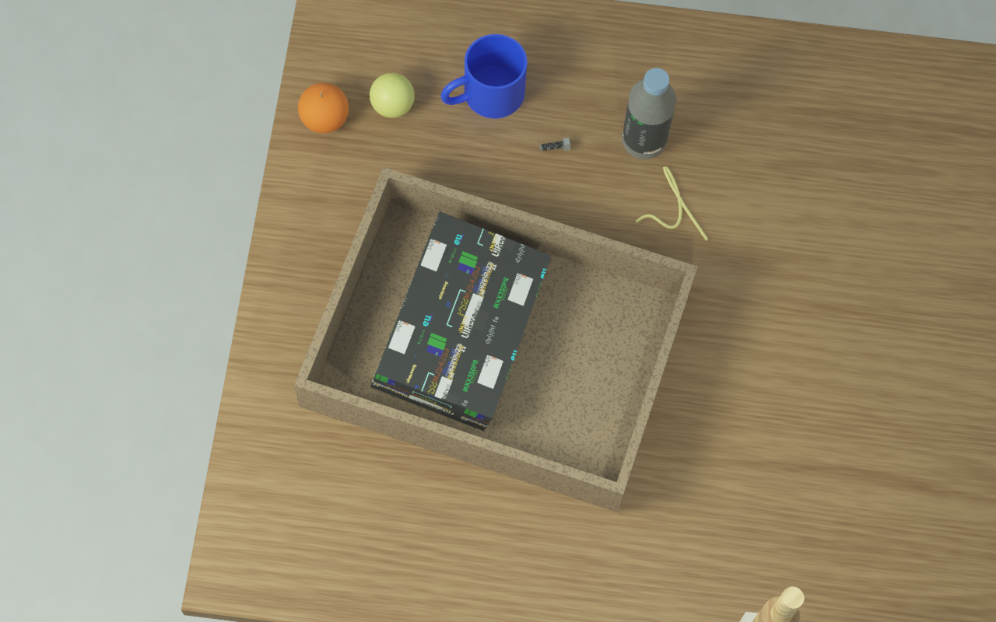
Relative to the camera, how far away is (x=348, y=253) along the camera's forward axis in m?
2.20

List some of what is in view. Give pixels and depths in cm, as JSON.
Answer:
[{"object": "bolt", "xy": [556, 145], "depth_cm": 233.6}]

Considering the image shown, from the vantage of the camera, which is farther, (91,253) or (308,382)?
(91,253)

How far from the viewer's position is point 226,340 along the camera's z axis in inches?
122.40

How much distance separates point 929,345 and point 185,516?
4.272ft

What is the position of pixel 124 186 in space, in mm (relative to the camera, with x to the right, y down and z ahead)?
(-651, -216, 3214)

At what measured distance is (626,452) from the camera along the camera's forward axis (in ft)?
7.19

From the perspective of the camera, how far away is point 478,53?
234.2 centimetres

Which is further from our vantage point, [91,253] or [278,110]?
[91,253]

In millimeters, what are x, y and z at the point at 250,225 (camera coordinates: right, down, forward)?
(-429, -147, 3191)

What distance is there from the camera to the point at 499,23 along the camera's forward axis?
241.4cm

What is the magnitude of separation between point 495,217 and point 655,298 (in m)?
0.22

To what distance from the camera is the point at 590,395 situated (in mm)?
2217

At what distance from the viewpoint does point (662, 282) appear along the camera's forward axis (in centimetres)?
225.2

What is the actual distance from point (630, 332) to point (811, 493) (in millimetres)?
291

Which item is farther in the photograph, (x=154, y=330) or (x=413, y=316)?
(x=154, y=330)

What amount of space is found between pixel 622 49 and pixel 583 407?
0.50 m

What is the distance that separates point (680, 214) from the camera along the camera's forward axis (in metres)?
2.31
